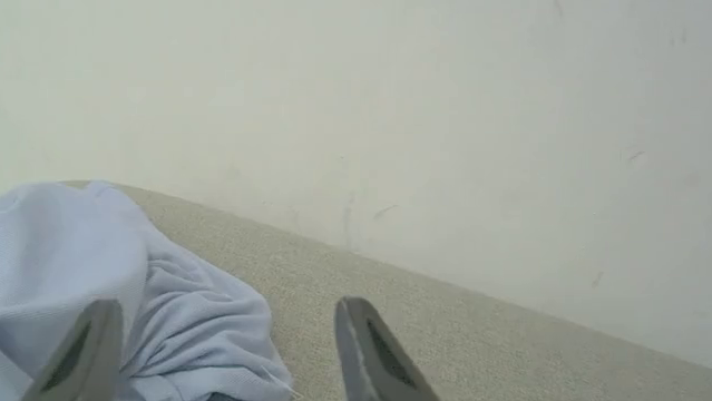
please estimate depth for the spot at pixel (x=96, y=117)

Around 25.6 inches.

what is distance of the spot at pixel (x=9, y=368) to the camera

Roughly 7.1 inches.

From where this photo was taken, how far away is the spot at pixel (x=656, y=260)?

Around 24.0 inches.

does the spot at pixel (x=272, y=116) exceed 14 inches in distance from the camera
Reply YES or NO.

YES

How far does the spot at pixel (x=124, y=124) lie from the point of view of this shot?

It's about 25.5 inches away.

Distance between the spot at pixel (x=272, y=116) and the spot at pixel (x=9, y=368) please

Around 18.2 inches.

